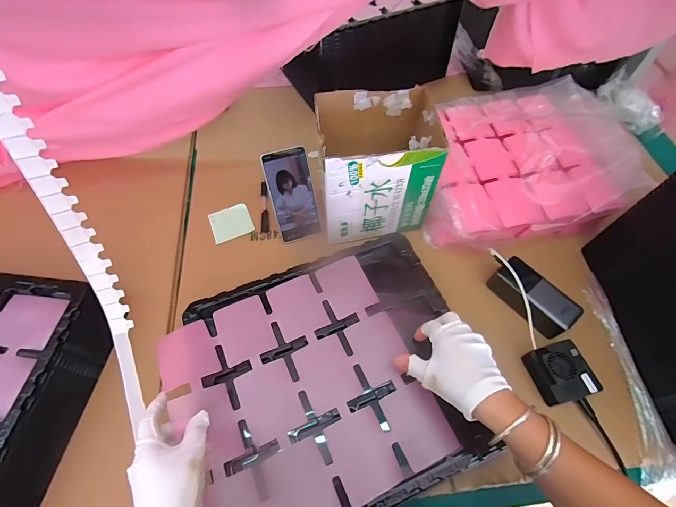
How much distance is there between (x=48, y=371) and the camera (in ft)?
1.439

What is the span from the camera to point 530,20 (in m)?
0.531

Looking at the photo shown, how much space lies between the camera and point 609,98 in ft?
2.742

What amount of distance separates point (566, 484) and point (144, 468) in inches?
16.48

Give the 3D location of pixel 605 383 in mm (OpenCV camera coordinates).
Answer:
(412, 201, 529)

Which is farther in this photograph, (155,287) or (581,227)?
(581,227)

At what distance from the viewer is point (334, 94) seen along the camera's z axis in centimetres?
53.4

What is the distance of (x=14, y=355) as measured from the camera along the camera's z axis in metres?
0.450

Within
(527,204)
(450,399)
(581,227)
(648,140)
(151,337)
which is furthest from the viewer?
(648,140)

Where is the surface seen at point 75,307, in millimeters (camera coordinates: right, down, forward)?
(-362, 74, 473)

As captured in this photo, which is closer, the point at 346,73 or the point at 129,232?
the point at 129,232

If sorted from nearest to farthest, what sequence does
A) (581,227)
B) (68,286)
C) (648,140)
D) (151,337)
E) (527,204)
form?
(68,286) → (151,337) → (527,204) → (581,227) → (648,140)

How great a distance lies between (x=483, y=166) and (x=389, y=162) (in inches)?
10.40

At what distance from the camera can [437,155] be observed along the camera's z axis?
494 mm

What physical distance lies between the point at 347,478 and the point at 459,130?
635 millimetres

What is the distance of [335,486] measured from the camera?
403 mm

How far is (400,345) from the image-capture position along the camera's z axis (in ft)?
1.602

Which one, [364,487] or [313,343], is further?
[313,343]

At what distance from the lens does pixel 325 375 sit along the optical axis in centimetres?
46.9

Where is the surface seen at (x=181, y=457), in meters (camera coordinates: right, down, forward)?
(-0.160, 0.208, 0.350)

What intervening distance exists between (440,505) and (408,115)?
585mm

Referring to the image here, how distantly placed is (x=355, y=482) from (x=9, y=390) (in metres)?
0.441

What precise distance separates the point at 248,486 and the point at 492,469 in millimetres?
324
